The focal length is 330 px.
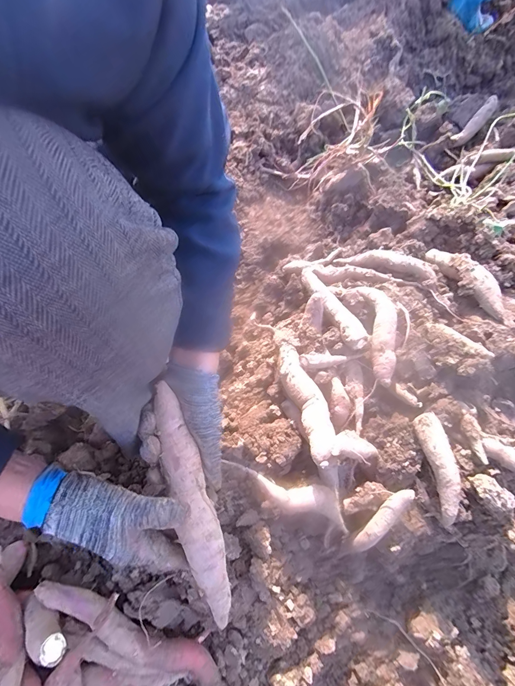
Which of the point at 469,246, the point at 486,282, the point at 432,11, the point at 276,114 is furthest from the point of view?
the point at 432,11

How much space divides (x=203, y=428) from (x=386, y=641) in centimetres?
45.2

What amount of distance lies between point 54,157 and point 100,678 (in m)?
0.54

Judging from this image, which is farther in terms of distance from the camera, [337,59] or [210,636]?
[337,59]

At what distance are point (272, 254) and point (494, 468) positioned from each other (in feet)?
1.91

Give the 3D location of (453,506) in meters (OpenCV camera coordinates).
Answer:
(0.255, 0.213, 0.432)

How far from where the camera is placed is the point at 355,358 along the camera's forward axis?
0.53 metres

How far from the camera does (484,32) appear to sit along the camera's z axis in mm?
1236

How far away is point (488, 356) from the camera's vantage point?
485mm

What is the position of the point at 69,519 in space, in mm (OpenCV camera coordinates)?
(-166, 155, 292)

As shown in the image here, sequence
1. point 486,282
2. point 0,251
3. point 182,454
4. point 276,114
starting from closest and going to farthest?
point 0,251 < point 182,454 < point 486,282 < point 276,114

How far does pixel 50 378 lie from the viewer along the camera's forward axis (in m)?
0.16

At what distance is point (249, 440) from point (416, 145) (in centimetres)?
97.0

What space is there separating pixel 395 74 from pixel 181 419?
4.136ft

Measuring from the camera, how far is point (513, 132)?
832mm

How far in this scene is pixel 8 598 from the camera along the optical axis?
14.98 inches

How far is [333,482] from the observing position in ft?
1.57

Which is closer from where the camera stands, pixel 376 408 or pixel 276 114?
pixel 376 408

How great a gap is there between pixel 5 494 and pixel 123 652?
25.5 centimetres

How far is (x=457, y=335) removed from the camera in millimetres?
516

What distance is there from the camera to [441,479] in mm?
441

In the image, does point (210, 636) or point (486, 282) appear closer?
point (210, 636)

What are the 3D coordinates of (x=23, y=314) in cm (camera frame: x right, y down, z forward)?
(-9.2, -1.1, 13.1)
